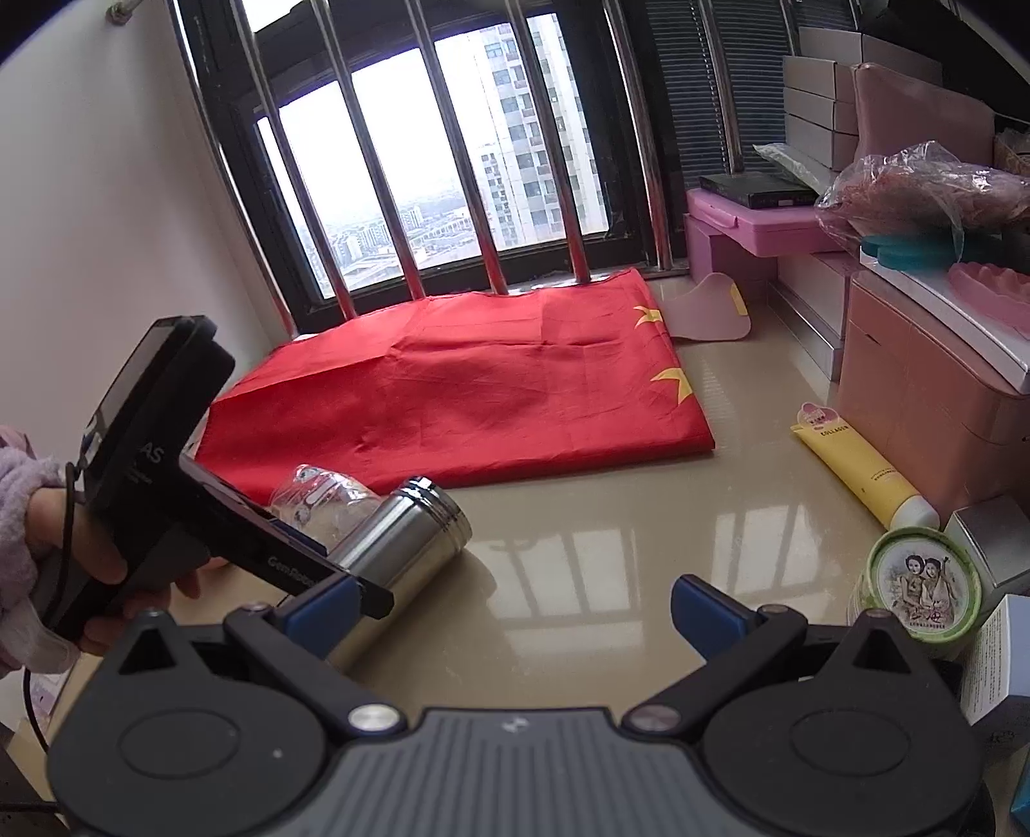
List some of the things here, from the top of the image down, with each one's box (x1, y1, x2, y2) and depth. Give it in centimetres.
white cardboard box: [783, 87, 859, 135]; 33.6 cm
white cardboard box: [785, 114, 858, 172]; 37.1 cm
clear plastic bag: [753, 142, 834, 195]; 40.0 cm
pink plastic storage box: [688, 188, 841, 258]; 38.5 cm
pink plastic storage box: [684, 215, 778, 301]; 50.7 cm
white cardboard box: [778, 252, 861, 339]; 38.8 cm
red cloth: [197, 270, 714, 504]; 49.5 cm
silver box: [768, 281, 844, 381]; 40.8 cm
yellow cream tube: [792, 403, 940, 529]; 23.6 cm
clear plastic bag: [269, 464, 381, 551]; 32.3 cm
silver metal thermos: [327, 476, 472, 671]; 29.2 cm

